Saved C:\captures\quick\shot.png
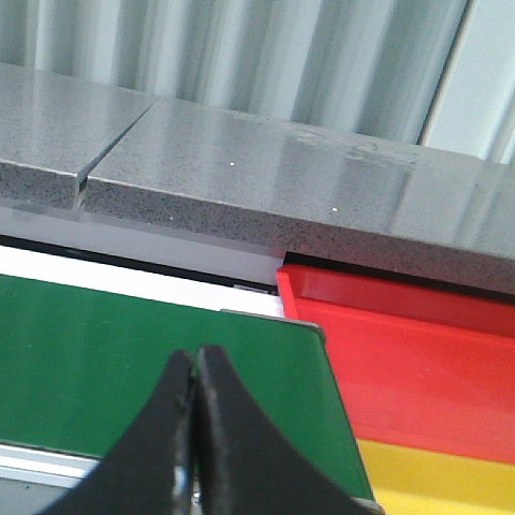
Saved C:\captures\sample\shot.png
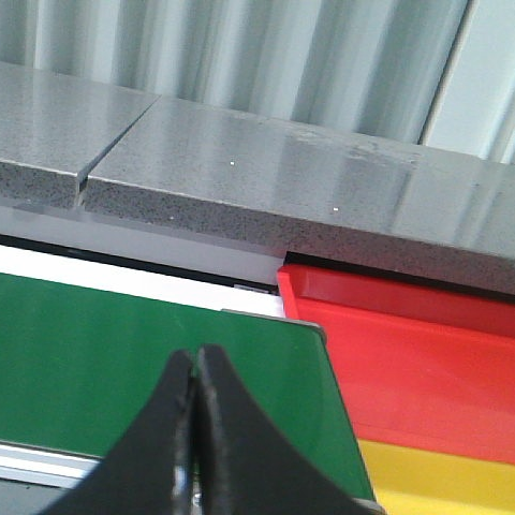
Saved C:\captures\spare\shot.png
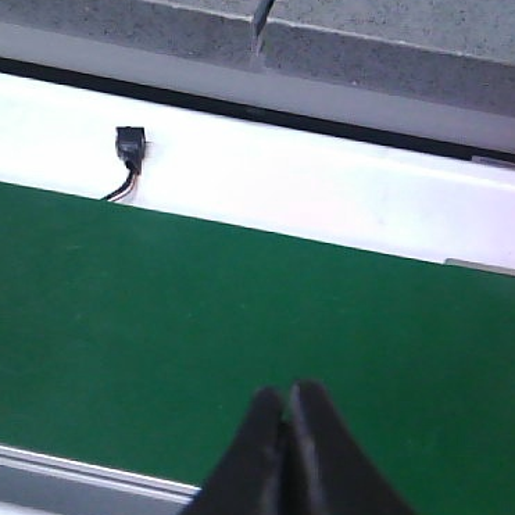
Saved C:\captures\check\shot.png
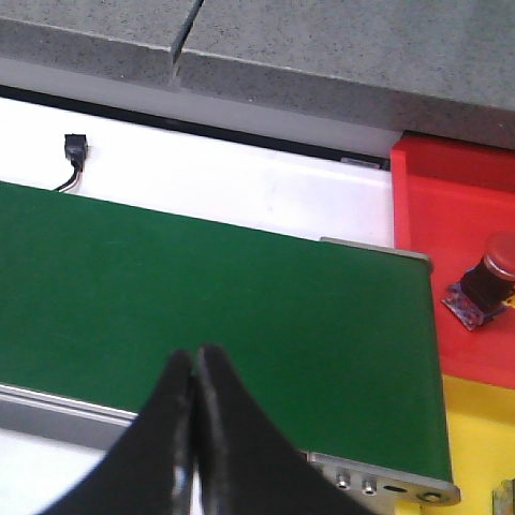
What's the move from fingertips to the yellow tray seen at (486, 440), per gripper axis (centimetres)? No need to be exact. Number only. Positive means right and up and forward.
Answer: (+19, -18, +19)
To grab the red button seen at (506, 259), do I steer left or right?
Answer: right
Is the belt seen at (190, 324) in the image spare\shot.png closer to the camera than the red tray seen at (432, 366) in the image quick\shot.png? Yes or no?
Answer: Yes
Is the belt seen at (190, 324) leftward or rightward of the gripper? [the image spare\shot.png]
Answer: left
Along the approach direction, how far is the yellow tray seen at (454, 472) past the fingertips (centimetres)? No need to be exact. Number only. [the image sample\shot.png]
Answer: 17
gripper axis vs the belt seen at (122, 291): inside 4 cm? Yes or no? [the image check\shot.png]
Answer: No
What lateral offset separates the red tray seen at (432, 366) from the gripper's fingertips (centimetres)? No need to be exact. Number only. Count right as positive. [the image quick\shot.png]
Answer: +22
